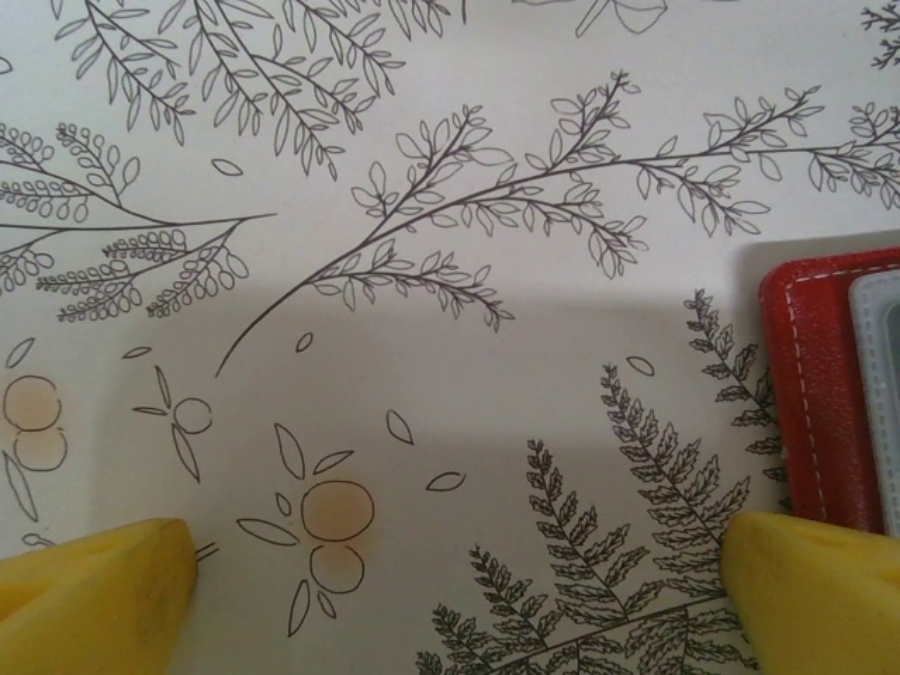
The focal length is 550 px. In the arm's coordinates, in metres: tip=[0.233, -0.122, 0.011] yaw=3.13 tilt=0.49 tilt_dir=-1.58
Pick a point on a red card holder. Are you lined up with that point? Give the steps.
Red card holder: at (805, 294)
Where the gripper would land: (465, 537)
Offset right in the image ≈ 0.056 m
Offset up in the image ≈ 0.041 m
Image right, in the arm's axes = (cos(yaw), sin(yaw)) = (cos(3.13), sin(3.13)) = (-1.000, 0.012)
Image up, in the arm's axes = (-sin(yaw), cos(yaw)) = (-0.012, -1.000)
Move = offset right · image right + offset up · image up = 0.056 · (-1.000, 0.012) + 0.041 · (-0.012, -1.000) = (-0.056, -0.040) m
Target = tip + move = (0.233, -0.122) + (-0.056, -0.040) = (0.177, -0.162) m
Distance to move = √((-0.056)² + (-0.040)²) = 0.069 m
Lined up (within 0.02 m)? 0.069 ≥ 0.02, so no
